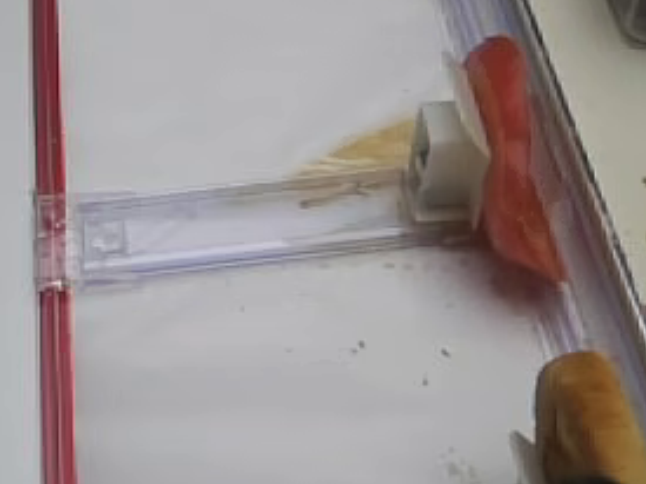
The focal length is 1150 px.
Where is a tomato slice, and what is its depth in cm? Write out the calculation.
Location: (513, 222)
Endpoints: (483, 43), (525, 267)
Size in pixels = sqrt((525 - 483)**2 + (267 - 43)**2) = 228 px
True size ~ 7.7 cm
Distance from the camera = focal length * true size / size in pixels = 1150 * 7.7 / 228 = 38.8 cm
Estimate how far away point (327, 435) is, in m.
0.361
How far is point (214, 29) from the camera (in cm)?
46.4
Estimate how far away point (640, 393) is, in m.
0.364
